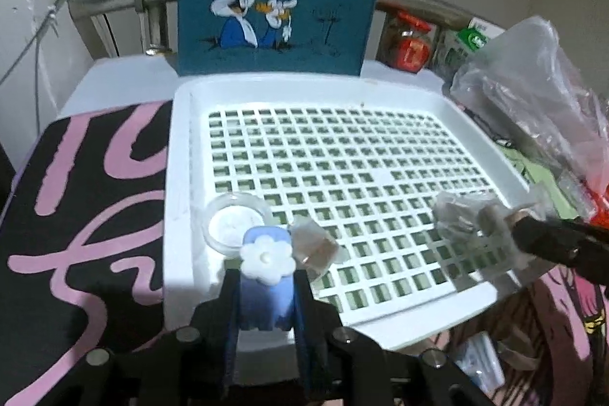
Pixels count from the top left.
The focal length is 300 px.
1. check: width of the white flower seen at x=268, y=261 < 0.97 centimetres? Answer yes or no.
no
2. How far away does the white slotted tray sit from the point where this was shot? Don't use digits.
twenty-four centimetres
3. distance from camera to the white flower seen at x=268, y=261? Don't use digits.
eleven centimetres
